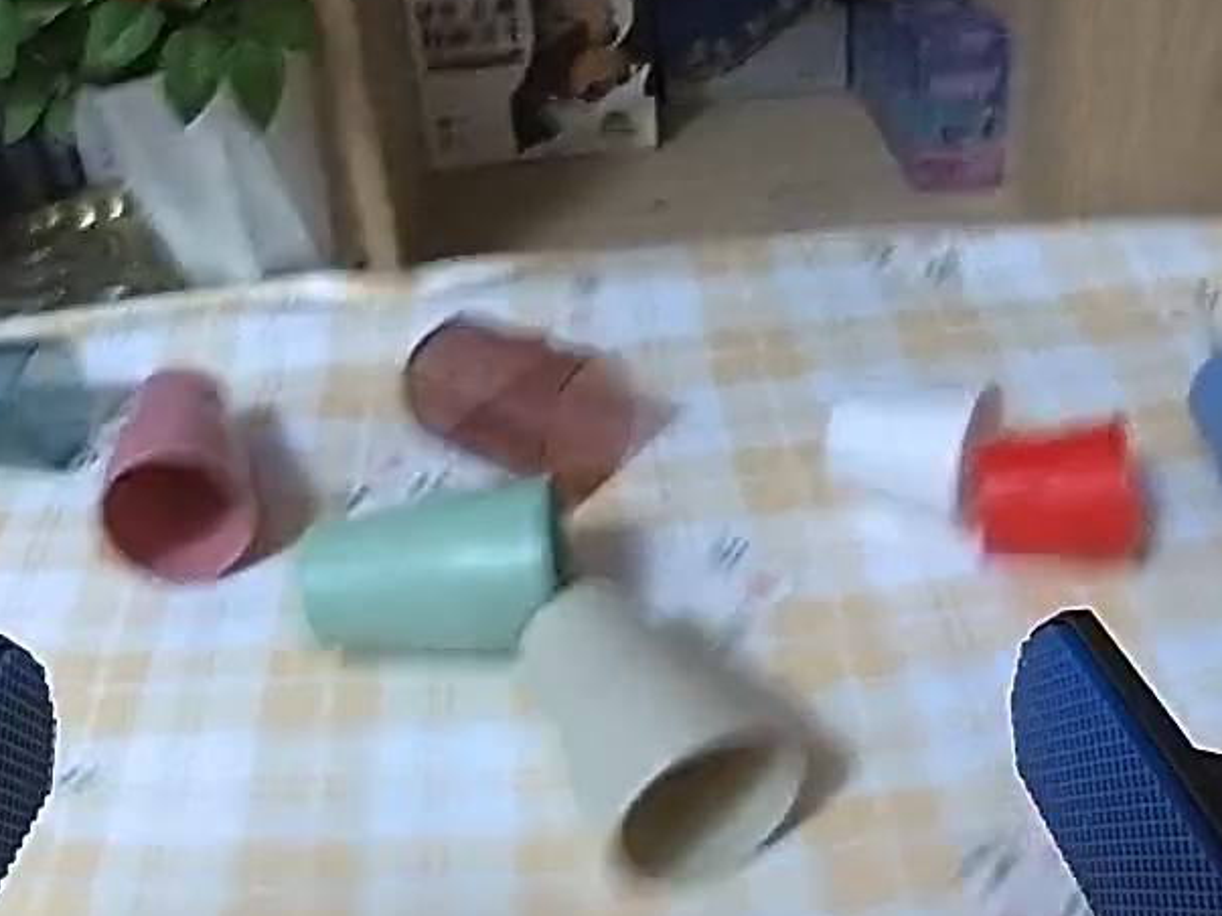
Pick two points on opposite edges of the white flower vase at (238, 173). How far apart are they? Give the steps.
True span ≈ 11.9 cm
Endpoints: (126, 191), (325, 160)
Span in the image = sqrt((325 - 126)^2 + (191 - 160)^2) = 201 px
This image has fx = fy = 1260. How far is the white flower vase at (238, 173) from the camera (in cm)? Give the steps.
Distance from the camera = focal length * true span / span in the image = 1260 * 11.9 / 201 = 74.6 cm
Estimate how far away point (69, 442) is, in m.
0.626
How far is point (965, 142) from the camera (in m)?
0.774
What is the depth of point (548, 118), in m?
0.881
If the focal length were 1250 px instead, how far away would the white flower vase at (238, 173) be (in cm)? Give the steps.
Distance from the camera = focal length * true span / span in the image = 1250 * 11.9 / 201 = 74.0 cm
